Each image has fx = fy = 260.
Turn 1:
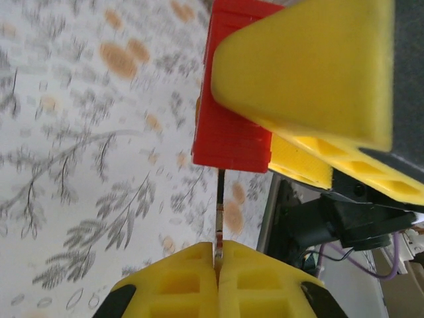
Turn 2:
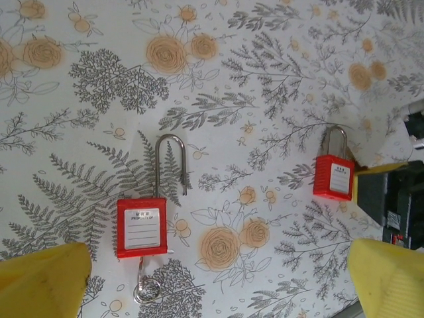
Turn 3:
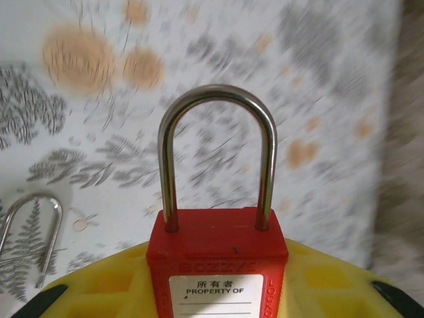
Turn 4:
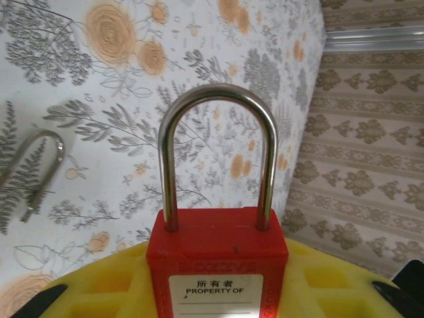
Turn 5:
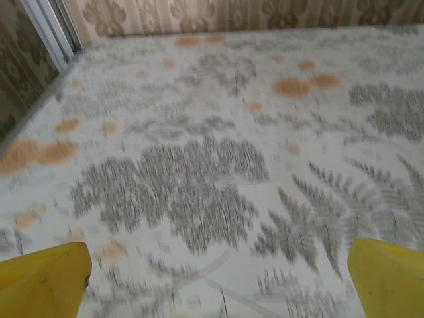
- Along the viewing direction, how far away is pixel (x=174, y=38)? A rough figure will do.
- 39 cm
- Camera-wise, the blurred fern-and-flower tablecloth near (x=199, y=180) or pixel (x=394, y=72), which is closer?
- the blurred fern-and-flower tablecloth near (x=199, y=180)
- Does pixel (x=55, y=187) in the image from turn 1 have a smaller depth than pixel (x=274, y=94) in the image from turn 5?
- yes
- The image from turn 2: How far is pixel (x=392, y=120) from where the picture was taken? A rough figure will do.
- 36 cm
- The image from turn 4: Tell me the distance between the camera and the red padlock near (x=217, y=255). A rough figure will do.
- 7 cm
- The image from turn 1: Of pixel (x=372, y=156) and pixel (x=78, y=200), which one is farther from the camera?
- pixel (x=78, y=200)
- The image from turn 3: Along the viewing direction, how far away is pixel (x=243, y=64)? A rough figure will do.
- 25 cm
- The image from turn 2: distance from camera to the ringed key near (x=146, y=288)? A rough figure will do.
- 22 cm
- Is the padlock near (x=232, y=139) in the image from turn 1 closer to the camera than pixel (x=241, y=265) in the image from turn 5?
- yes
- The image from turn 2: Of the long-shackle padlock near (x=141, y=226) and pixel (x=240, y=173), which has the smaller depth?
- the long-shackle padlock near (x=141, y=226)
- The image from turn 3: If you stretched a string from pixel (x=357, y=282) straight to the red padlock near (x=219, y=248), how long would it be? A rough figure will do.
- 4 cm
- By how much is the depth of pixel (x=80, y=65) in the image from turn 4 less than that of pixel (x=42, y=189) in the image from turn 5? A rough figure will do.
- 3 cm
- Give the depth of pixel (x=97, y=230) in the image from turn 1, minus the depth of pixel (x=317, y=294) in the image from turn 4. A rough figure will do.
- 11 cm
